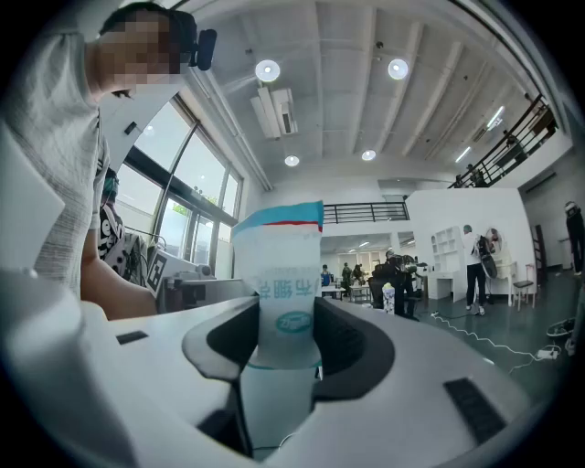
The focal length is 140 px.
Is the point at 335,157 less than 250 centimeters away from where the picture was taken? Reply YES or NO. NO.
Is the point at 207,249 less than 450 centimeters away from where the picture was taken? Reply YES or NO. YES.
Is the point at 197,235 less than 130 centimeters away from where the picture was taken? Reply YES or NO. NO.
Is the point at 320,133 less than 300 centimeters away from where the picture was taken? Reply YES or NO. NO.
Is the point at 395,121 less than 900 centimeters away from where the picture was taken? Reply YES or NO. YES.
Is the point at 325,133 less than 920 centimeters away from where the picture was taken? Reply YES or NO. YES.
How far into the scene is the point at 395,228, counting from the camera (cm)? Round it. Close to 449 centimeters.
